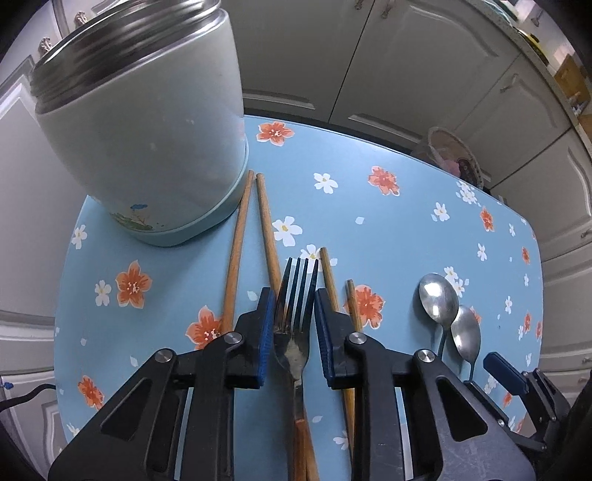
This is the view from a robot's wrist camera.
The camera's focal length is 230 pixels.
From the lens, pixel (349, 53) is about 45 cm away.
From the lens, pixel (325, 349) is about 8 cm away.
From the lens, pixel (144, 320) is about 11 cm away.
From the lens, pixel (219, 229) is about 13 cm away.
